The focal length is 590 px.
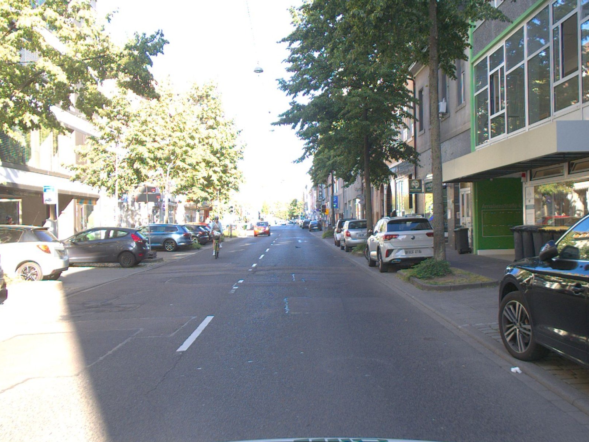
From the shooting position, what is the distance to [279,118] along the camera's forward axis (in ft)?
87.2

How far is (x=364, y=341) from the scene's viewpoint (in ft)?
24.4

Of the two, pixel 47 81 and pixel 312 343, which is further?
pixel 47 81

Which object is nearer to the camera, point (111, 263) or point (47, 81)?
point (47, 81)

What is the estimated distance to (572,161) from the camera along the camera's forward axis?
46.9 feet

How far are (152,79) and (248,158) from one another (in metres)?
30.0

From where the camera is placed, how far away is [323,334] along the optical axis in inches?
307

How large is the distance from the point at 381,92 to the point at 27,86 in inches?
551

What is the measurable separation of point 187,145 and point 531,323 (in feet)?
102

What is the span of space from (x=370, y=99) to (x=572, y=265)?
65.2ft

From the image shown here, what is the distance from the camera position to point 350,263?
20.1m

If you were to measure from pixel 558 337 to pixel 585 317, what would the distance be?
0.68 m

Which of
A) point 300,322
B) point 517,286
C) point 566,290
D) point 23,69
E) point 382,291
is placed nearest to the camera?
point 566,290

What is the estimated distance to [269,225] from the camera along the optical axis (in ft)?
207

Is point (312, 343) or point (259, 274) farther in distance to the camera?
point (259, 274)

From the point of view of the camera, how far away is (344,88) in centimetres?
2258

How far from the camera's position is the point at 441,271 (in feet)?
44.9

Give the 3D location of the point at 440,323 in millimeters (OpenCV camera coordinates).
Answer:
(2145, 1437, 8683)

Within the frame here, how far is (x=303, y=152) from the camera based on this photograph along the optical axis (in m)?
25.5

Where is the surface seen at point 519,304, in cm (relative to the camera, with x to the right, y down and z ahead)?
(248, 88, 650)

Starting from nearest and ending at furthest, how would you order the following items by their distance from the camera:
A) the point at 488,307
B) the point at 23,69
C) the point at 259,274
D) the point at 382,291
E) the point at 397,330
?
the point at 397,330, the point at 488,307, the point at 382,291, the point at 23,69, the point at 259,274

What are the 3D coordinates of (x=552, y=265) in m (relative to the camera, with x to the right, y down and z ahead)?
(2.46, 0.41, 5.62)

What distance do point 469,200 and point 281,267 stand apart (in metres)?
9.48
